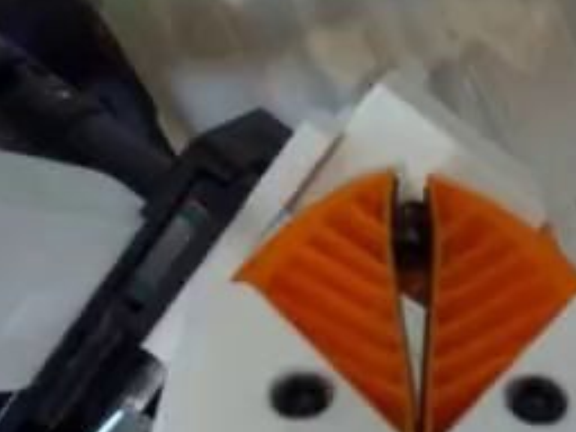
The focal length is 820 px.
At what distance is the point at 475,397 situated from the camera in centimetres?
12.0

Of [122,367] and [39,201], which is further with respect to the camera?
[122,367]

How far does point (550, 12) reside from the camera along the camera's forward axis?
343mm

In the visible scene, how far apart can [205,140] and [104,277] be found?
4.1 cm

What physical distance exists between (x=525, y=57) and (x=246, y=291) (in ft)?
0.825

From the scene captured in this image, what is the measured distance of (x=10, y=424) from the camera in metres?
0.221

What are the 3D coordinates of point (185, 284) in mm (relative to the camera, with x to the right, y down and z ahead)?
(-24, 16, 204)

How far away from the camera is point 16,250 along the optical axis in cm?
18.2

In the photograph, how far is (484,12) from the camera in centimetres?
35.2

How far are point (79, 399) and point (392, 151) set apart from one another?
0.340 ft

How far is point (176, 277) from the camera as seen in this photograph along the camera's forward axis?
0.204 metres

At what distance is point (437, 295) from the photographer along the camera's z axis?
0.459 ft

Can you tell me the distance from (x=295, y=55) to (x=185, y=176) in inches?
7.86

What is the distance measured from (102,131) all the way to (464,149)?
9.6cm

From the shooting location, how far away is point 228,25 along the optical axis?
0.394 meters

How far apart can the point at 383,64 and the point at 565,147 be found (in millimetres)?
91

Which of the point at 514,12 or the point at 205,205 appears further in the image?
the point at 514,12

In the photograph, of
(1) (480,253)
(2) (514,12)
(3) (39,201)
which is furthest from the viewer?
(2) (514,12)

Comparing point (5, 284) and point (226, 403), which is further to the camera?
point (5, 284)

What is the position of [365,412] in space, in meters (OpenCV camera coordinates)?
(0.011, 0.027, 0.114)

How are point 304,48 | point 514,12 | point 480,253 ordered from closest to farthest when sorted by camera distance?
point 480,253 < point 514,12 < point 304,48

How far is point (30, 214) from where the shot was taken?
7.05 inches

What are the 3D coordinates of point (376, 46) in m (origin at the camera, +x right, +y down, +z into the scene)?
(0.041, -0.078, 0.372)
